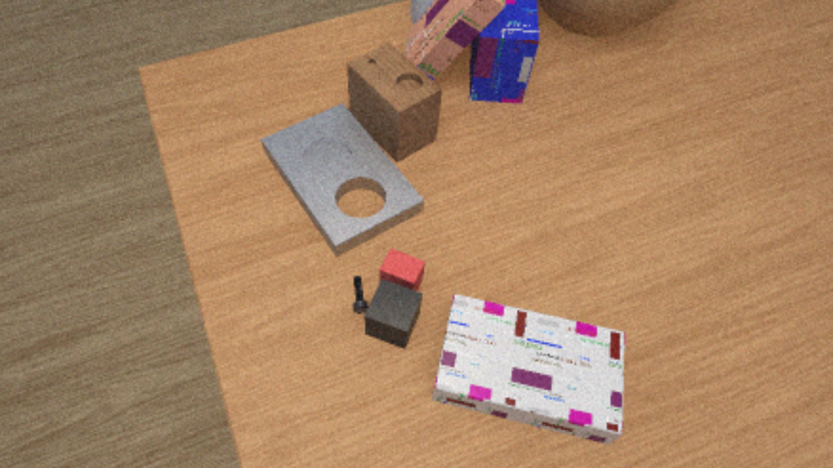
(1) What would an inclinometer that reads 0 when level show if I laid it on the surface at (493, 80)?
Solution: 90 deg.
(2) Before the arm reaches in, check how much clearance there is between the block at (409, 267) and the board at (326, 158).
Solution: 2.9 centimetres.
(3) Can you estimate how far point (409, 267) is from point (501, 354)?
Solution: 8.6 centimetres.
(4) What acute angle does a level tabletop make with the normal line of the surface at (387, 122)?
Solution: 0 deg.
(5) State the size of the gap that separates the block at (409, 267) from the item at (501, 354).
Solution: 2.7 centimetres.
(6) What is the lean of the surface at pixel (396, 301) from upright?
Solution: 90 deg.
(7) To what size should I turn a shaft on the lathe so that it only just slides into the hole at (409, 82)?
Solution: 2.2 centimetres.
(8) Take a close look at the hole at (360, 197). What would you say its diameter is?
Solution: 4.0 centimetres.
